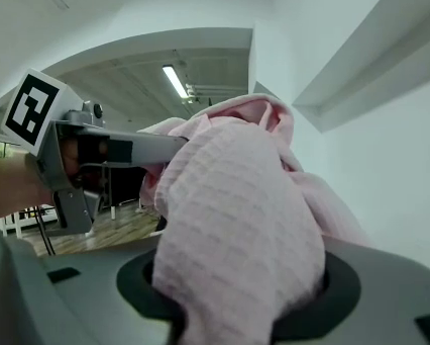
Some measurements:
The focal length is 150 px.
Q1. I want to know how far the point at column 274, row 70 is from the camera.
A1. 65.6 cm

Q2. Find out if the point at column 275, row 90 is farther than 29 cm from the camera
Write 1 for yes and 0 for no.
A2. 1

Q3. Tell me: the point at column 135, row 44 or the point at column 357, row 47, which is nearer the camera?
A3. the point at column 357, row 47

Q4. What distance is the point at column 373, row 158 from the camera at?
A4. 32.8 cm

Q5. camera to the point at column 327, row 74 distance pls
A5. 37.5 cm

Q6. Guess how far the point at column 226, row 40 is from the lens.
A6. 90.5 cm

